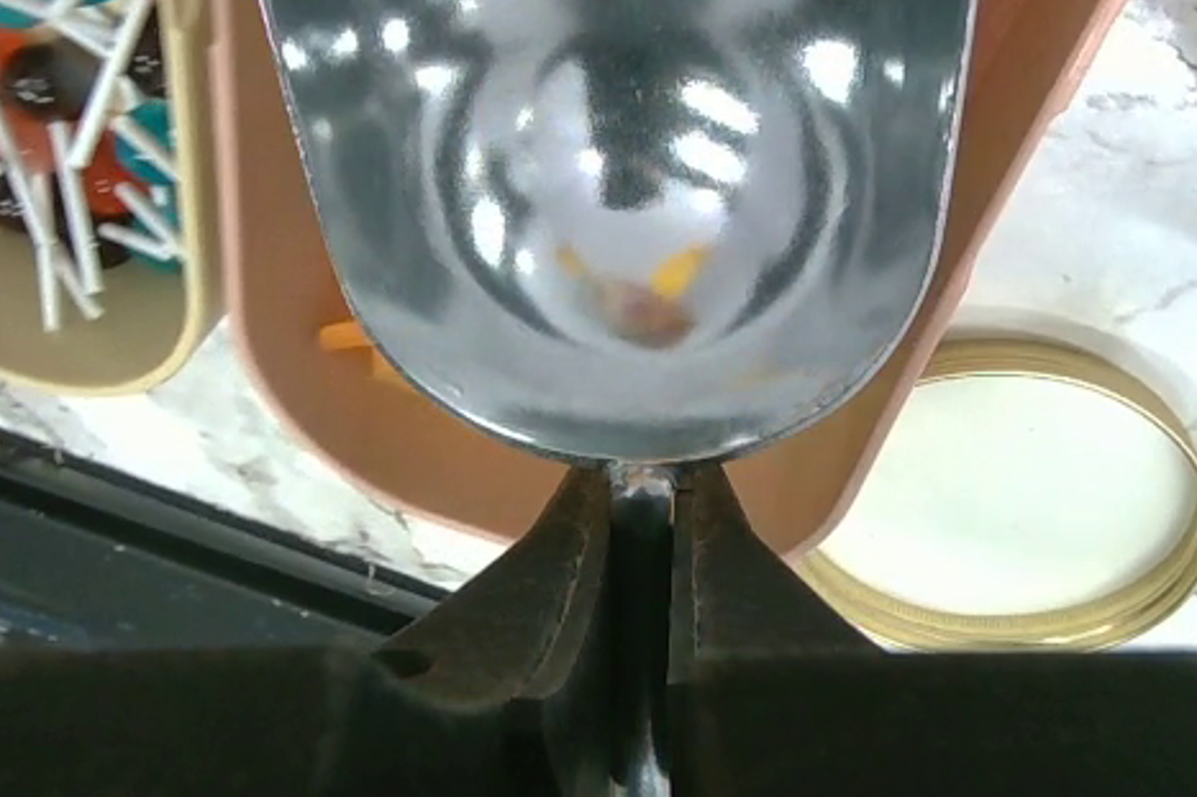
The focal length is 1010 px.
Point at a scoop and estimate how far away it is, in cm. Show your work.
Location: (619, 39)
Edge pixels: (293, 116), (957, 116)
Size in pixels = 957 - 293 = 664 px
True size ≈ 6.4 cm
Depth = focal length * true size / size in pixels = 1010 * 6.4 / 664 = 9.7 cm
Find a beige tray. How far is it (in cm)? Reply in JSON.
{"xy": [424, 462], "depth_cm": 18.9}
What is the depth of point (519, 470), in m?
0.194
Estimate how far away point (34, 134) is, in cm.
17.4
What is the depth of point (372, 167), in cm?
9.9
